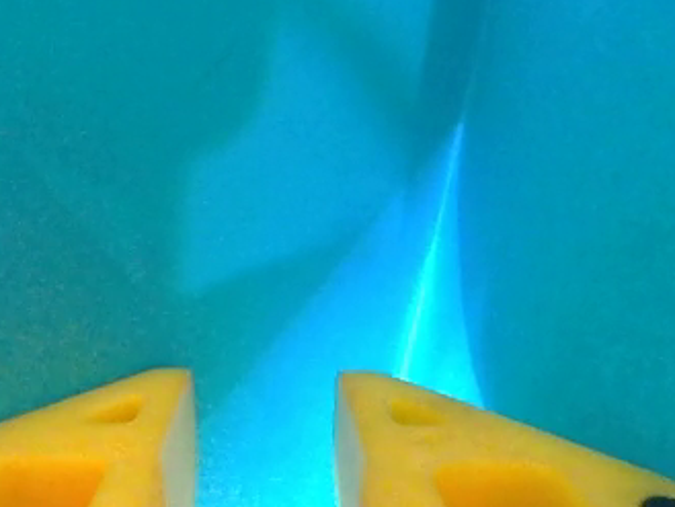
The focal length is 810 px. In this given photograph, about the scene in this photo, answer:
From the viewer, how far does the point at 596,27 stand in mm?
82

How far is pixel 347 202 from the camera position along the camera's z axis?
0.099 m

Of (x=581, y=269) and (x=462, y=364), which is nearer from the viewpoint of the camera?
(x=581, y=269)

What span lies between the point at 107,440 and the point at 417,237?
54 mm

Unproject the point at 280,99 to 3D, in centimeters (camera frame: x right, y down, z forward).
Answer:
(-0.6, -1.6, 8.4)

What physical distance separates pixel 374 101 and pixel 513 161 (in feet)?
0.058

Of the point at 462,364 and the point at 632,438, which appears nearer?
the point at 632,438

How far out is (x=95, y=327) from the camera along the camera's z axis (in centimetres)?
7.6

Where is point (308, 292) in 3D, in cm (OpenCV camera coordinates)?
(-0.4, 0.5, 9.9)

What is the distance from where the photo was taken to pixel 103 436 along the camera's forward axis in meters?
0.073

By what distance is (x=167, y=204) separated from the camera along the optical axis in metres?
0.077

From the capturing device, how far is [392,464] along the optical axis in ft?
0.233

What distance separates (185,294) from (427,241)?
0.138 feet

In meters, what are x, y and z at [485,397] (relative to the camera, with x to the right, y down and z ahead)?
(0.018, 0.017, 0.103)

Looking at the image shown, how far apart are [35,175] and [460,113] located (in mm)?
61

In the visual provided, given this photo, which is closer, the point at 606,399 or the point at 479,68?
the point at 606,399

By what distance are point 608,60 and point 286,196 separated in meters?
0.036

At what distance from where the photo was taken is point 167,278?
0.265ft

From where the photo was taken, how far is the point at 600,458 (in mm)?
74

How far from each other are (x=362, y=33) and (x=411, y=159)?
0.82 inches

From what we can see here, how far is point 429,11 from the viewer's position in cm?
9.7
